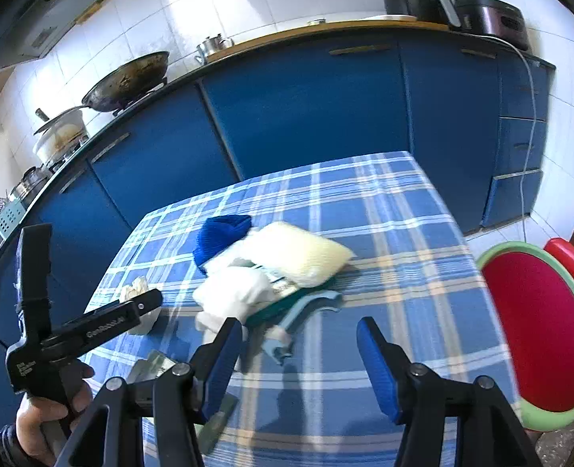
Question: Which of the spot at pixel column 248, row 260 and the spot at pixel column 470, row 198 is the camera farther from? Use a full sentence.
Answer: Seen from the camera, of the spot at pixel column 248, row 260 and the spot at pixel column 470, row 198 the further one is the spot at pixel column 470, row 198.

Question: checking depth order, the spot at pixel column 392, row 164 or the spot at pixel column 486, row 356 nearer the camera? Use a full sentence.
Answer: Comparing the spot at pixel column 392, row 164 with the spot at pixel column 486, row 356, the nearer to the camera is the spot at pixel column 486, row 356.

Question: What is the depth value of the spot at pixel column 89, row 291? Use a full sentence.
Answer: Along the camera's viewing axis, the spot at pixel column 89, row 291 is 77.6 cm out.

